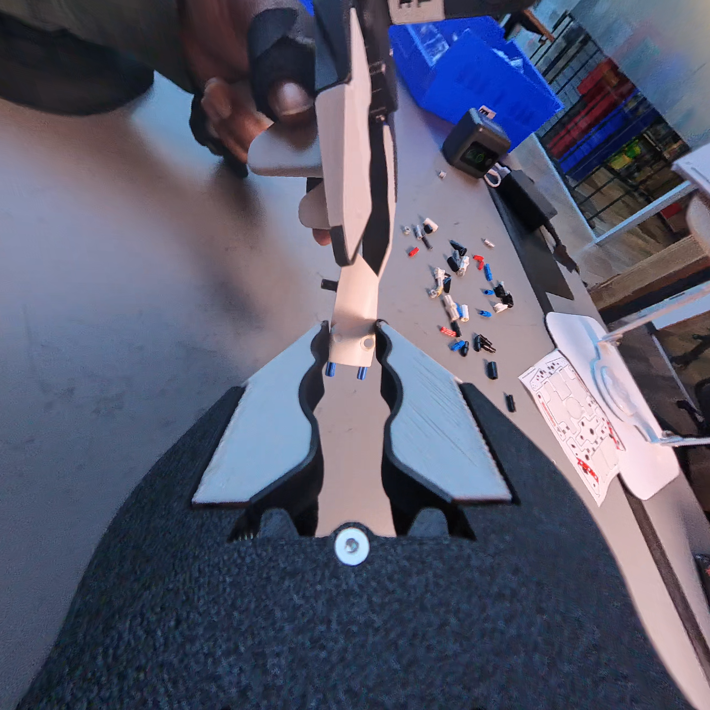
<question>Tell me if the sticker sheet near (x=572, y=422) is nearer to the camera than 5.6 inches. Answer yes or no.</question>
<answer>No.</answer>
<question>Next, the distance between the blue bin near (x=472, y=73) and the short black pin near (x=328, y=284). Use a full sentence.</question>
<answer>A string stretched from the blue bin near (x=472, y=73) to the short black pin near (x=328, y=284) would measure 20.1 inches.</answer>
<question>How much extra depth does the blue bin near (x=472, y=73) have over the surface at (x=369, y=467)? Use a full sentence.</question>
<answer>Relative to the surface at (x=369, y=467), the blue bin near (x=472, y=73) is further back by 10.3 inches.</answer>
<question>What distance is the short black pin near (x=328, y=284) from the camera at? Use a full sentence.</question>
<answer>The estimated depth of the short black pin near (x=328, y=284) from the camera is 6.5 inches.</answer>
<question>Looking at this photo, what's the depth of the surface at (x=61, y=230)? Use a full sentence.</question>
<answer>The surface at (x=61, y=230) is at a depth of 6.1 inches.</answer>
<question>Find the distance between the surface at (x=643, y=201) and the camera. Use a full sentence.</question>
<answer>By my estimate, the surface at (x=643, y=201) is 153.6 inches from the camera.</answer>
